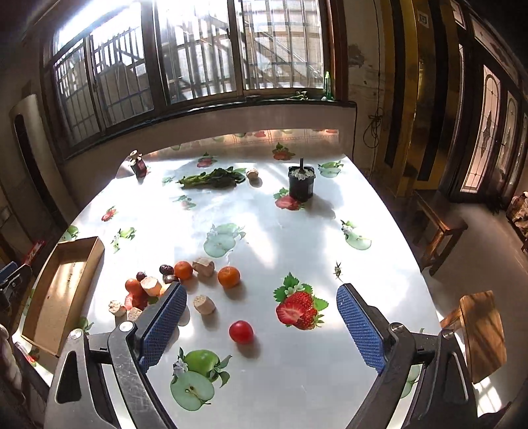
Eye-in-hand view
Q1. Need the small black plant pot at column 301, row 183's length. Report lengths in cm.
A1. 10.1 centimeters

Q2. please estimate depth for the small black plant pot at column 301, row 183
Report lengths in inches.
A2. 16.8 inches

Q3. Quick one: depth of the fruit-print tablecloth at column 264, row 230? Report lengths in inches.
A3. 15.2 inches

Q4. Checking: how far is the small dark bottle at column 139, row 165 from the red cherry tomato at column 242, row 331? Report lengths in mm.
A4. 730 millimeters

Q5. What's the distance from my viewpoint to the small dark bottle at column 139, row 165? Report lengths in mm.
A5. 659 millimeters

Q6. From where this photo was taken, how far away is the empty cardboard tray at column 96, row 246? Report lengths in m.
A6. 0.344 meters

